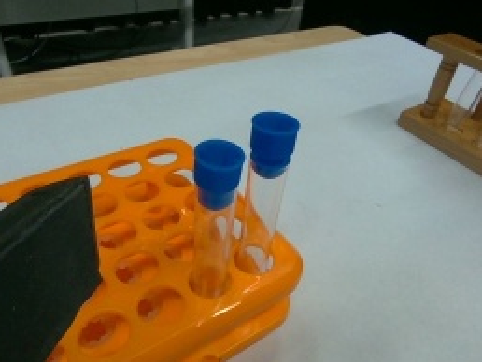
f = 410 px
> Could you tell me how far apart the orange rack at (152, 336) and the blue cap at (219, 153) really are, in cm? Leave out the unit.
7.3
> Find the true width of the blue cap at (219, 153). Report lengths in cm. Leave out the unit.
1.4
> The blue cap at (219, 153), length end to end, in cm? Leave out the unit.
2.2
